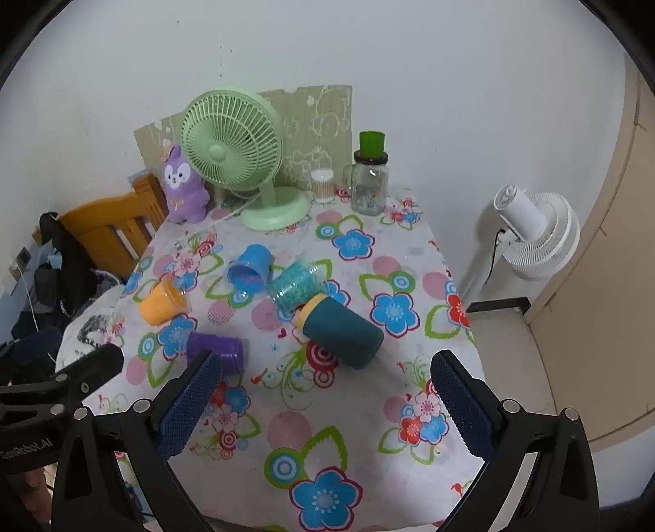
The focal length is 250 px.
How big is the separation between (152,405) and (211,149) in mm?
422

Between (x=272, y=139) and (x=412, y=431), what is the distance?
47.7 cm

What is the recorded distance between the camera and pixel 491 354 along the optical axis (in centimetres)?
103.7

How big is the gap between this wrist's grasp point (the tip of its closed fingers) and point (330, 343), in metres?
0.20

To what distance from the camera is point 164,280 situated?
369 mm

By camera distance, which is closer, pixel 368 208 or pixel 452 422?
pixel 452 422

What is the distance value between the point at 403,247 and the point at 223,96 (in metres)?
0.43

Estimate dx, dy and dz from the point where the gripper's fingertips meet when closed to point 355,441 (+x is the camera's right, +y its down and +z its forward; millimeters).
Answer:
(37, 166, 138)

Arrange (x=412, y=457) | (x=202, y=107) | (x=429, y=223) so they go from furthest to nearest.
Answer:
(x=429, y=223) > (x=202, y=107) > (x=412, y=457)

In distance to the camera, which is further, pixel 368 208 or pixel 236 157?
pixel 368 208

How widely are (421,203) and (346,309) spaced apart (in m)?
0.51

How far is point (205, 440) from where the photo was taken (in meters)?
0.27

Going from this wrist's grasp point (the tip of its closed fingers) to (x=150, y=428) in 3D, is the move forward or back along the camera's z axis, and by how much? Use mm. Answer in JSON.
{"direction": "back", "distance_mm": 74}

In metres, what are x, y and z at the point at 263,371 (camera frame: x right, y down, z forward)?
(-0.090, 0.131, 0.338)

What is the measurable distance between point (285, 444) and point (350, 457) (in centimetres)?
8.4

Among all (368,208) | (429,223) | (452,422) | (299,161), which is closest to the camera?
(452,422)

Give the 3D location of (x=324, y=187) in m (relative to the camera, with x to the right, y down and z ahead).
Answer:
(-0.004, -0.222, 0.576)

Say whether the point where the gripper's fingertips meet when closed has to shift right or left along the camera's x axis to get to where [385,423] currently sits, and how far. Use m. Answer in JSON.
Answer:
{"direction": "right", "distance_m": 0.075}

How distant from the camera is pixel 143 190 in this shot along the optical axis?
0.56 m

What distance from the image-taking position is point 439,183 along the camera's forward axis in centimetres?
64.1

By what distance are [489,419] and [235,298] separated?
0.42 m

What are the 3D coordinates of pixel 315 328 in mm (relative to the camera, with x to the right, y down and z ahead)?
(-14, 64, 330)

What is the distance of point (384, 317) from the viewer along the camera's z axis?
0.39m

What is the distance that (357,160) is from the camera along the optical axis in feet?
1.56

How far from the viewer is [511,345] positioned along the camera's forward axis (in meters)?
1.04

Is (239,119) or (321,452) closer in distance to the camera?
(321,452)

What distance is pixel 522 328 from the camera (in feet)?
3.58
